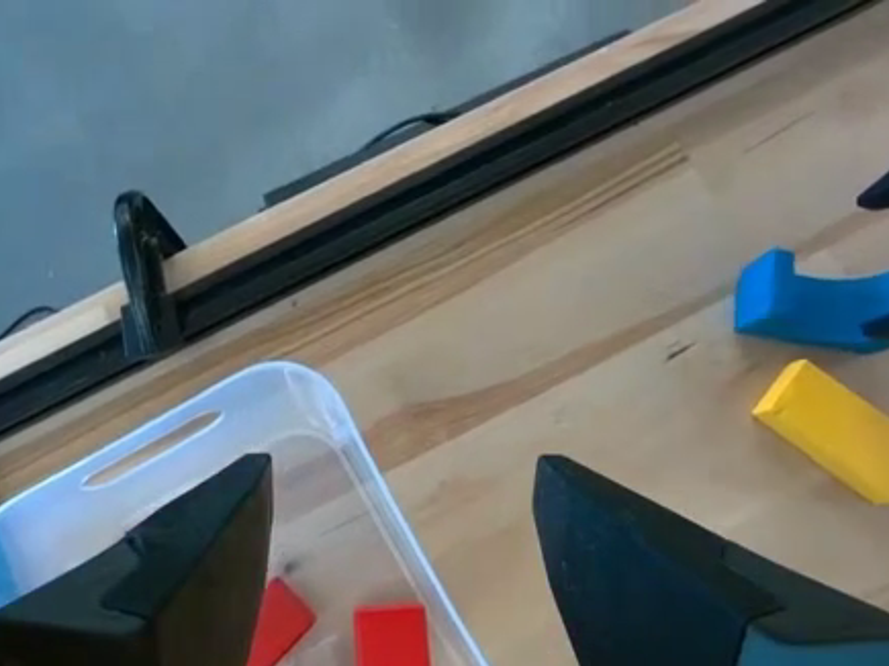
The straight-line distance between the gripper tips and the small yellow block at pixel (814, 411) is 0.249 m.
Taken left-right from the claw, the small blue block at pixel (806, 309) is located 0.188 m to the right.
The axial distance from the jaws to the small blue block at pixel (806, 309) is 0.185 m.
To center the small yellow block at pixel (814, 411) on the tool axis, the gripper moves 0.184 m to the right and 0.054 m down.
